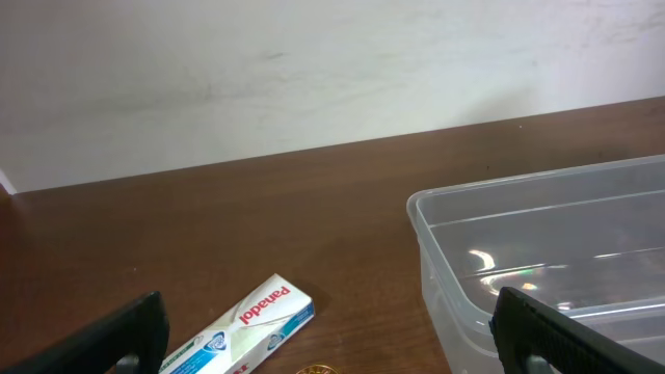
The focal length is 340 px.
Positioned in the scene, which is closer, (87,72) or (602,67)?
(87,72)

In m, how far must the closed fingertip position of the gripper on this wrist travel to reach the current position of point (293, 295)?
0.204

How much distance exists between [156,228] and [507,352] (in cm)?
46.7

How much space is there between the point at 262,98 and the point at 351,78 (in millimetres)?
155

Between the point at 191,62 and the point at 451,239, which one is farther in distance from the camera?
the point at 191,62

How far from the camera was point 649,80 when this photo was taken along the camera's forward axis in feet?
2.036

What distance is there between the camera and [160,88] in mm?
549

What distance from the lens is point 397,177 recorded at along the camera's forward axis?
49.4 centimetres

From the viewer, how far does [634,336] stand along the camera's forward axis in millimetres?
178

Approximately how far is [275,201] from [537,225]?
1.057ft

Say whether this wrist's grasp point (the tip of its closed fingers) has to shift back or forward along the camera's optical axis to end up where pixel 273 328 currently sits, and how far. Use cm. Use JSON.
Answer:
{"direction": "forward", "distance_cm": 16.7}

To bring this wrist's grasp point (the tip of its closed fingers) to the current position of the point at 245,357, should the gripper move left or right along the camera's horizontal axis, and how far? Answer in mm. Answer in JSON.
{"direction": "left", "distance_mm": 64}

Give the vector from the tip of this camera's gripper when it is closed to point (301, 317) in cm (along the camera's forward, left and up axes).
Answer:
(18.5, 2.7, -7.4)

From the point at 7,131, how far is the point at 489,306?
2.477 feet

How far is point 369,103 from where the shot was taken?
59.4cm

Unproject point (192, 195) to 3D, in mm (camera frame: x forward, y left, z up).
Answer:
(522, 221, -12)

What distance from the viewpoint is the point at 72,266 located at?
0.403 m

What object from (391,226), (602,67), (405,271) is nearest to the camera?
(405,271)

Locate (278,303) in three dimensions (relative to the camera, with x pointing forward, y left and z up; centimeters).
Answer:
(28.0, 4.7, -9.6)

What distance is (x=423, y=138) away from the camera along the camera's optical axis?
601 millimetres

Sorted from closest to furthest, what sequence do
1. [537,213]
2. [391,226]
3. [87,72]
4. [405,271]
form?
[537,213]
[405,271]
[391,226]
[87,72]

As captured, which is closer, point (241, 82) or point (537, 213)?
point (537, 213)

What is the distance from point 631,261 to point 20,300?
61.9 cm

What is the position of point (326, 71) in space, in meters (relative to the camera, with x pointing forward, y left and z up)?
(0.561, 0.014, 0.194)

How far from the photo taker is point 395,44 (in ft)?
1.809

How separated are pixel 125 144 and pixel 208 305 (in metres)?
0.407

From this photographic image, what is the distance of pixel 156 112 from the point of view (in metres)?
0.566
